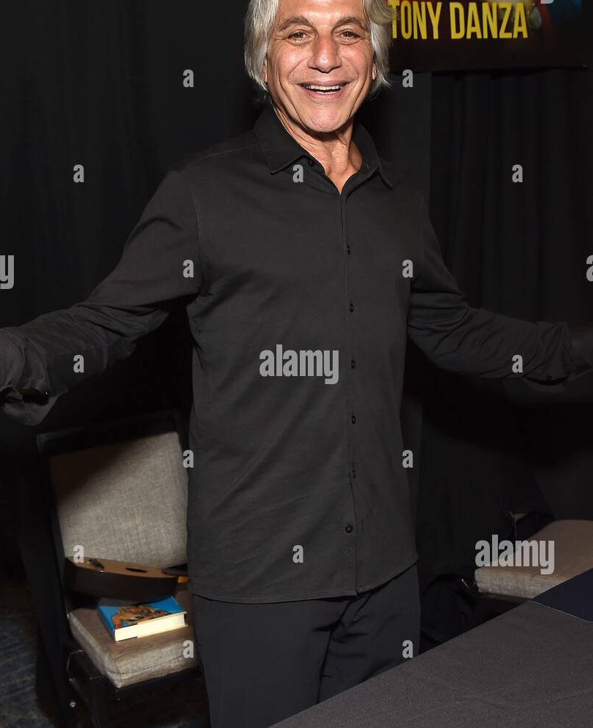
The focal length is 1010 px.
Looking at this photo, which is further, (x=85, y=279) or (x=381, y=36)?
(x=85, y=279)

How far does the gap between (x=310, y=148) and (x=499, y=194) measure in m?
1.24

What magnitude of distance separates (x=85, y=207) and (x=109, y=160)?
13 centimetres

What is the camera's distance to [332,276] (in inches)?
69.3

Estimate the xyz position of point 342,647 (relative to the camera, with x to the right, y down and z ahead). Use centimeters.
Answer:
(8, 52, 184)

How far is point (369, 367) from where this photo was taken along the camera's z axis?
179cm

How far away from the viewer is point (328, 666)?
186cm

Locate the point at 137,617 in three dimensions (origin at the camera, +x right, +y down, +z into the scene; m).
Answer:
(-0.38, 0.60, 2.38)

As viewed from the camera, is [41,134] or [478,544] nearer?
[41,134]

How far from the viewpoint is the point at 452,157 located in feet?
9.40

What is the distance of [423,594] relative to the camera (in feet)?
9.70

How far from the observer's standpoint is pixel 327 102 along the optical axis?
5.89 ft

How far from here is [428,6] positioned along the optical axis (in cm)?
269

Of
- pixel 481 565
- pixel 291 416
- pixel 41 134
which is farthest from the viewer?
pixel 481 565

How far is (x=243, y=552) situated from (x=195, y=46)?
130 centimetres

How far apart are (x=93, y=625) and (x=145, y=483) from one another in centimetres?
37

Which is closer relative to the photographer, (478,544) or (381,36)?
(381,36)

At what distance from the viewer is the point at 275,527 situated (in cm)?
173

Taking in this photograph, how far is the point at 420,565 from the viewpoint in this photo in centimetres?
295

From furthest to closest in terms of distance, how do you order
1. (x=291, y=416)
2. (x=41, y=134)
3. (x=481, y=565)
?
(x=481, y=565), (x=41, y=134), (x=291, y=416)

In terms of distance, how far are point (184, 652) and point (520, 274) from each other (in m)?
1.47

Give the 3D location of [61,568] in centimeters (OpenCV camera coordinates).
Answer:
(-57, 50, 245)

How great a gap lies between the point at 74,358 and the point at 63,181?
849mm
